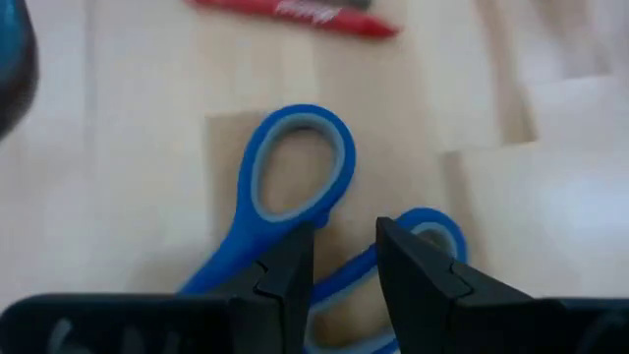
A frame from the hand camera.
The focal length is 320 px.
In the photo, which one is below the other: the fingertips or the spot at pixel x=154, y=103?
The fingertips
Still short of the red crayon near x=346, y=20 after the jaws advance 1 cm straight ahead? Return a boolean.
True
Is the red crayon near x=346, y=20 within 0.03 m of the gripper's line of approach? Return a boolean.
False
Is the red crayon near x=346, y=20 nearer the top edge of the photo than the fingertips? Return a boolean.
True
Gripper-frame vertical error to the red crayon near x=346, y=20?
Up 7.0 cm
